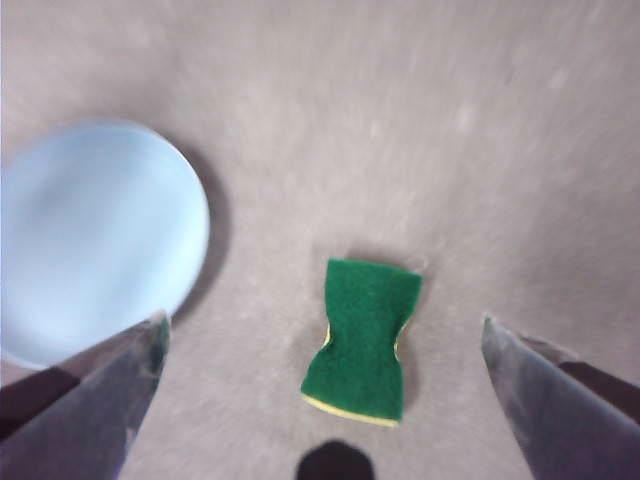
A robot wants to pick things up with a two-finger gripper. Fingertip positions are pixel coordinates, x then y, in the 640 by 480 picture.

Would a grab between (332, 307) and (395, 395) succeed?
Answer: No

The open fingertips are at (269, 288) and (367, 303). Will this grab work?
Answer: No

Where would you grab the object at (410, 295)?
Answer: [[312, 330], [415, 352]]

